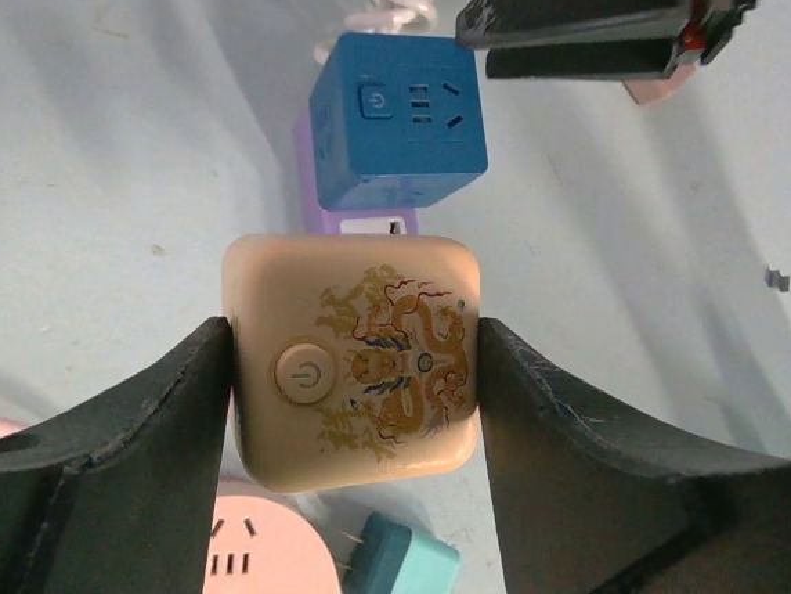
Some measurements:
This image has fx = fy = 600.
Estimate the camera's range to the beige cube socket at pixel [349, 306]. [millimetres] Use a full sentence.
Relative to the camera, the beige cube socket at pixel [349, 306] sits at a depth of 130 millimetres.

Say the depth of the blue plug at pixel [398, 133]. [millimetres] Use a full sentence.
In camera coordinates, the blue plug at pixel [398, 133] has a depth of 232 millimetres.

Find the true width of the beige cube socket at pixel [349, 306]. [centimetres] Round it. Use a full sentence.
The estimated width of the beige cube socket at pixel [349, 306] is 5 centimetres.

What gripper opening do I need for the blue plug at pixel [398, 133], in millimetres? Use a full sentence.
The real-world width of the blue plug at pixel [398, 133] is close to 73 millimetres.

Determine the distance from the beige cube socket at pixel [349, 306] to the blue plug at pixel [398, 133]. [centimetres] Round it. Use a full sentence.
Taking depth into account, the beige cube socket at pixel [349, 306] and the blue plug at pixel [398, 133] are 12 centimetres apart.

